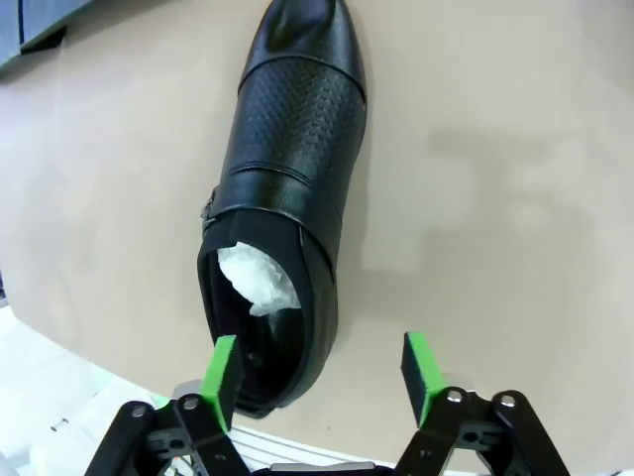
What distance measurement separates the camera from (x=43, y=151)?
34.5 centimetres

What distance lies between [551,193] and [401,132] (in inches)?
4.20

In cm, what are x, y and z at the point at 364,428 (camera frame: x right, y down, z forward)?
(4.1, 15.7, 27.8)

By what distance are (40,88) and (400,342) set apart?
0.501 meters

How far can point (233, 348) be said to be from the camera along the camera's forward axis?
12.6cm

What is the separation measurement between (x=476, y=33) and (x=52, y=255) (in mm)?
499

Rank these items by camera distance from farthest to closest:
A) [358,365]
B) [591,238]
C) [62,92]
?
[62,92]
[358,365]
[591,238]

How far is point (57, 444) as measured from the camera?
385mm

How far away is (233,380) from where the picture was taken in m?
0.120

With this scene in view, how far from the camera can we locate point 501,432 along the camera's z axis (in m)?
0.084

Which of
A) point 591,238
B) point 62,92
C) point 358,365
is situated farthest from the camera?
point 62,92

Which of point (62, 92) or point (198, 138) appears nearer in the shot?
point (198, 138)

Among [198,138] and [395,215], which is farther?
[198,138]

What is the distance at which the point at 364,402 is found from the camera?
272mm

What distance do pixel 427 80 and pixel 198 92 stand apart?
0.174m

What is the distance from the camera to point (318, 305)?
174 mm

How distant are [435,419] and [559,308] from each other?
0.182 m

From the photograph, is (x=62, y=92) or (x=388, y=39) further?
(x=62, y=92)

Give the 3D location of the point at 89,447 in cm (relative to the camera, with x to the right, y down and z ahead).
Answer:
(-34.9, 31.3, 41.2)

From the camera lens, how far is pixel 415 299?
24.1 centimetres

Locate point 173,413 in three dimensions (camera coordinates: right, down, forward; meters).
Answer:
(-0.043, 0.050, 0.094)

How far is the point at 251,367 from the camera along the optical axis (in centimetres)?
19.0

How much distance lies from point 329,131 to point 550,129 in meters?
0.143
